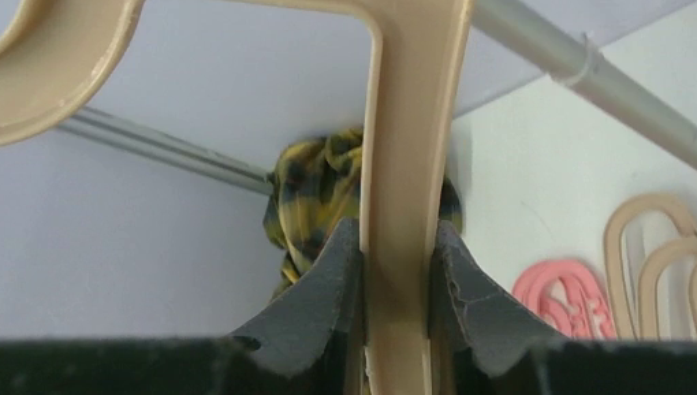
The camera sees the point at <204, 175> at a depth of 36.7 inches.
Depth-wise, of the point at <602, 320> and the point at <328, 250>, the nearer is the point at <328, 250>.
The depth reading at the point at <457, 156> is 29.1 inches.
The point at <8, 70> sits 4.0 inches from the camera.
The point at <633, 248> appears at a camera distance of 19.8 inches.
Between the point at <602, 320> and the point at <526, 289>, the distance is 3.6 inches.
